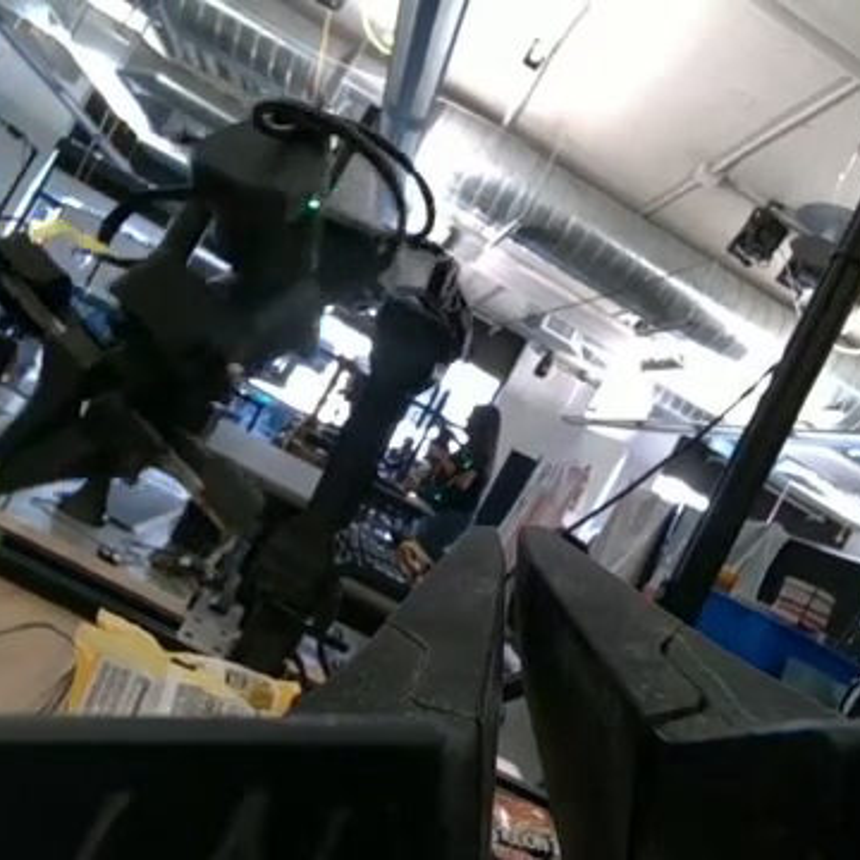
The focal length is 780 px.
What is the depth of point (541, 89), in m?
4.036
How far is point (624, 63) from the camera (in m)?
3.493
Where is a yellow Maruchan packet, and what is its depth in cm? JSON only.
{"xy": [134, 679], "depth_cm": 37.4}
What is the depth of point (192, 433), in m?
0.388
